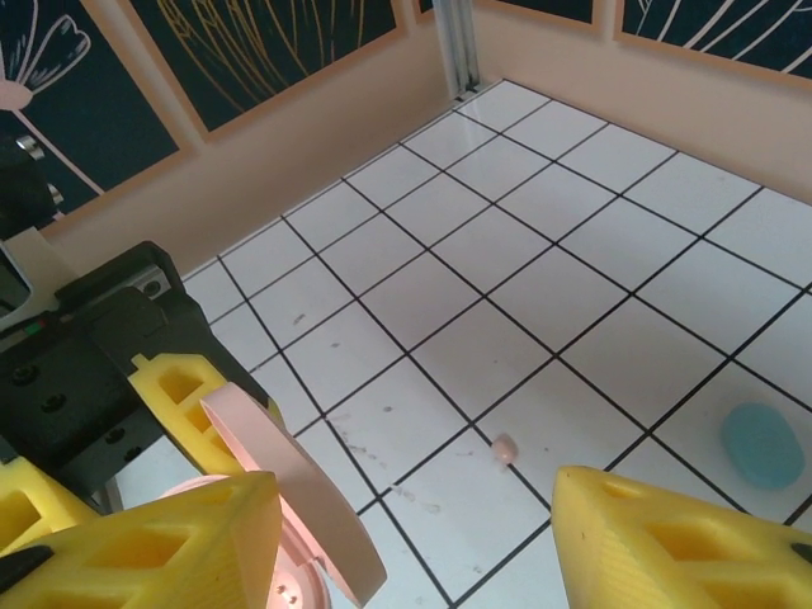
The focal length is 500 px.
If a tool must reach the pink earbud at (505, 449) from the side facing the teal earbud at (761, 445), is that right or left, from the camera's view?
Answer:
Right.
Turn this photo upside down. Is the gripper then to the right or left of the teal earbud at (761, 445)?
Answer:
Right.
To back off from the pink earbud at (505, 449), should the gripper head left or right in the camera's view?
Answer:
Left.
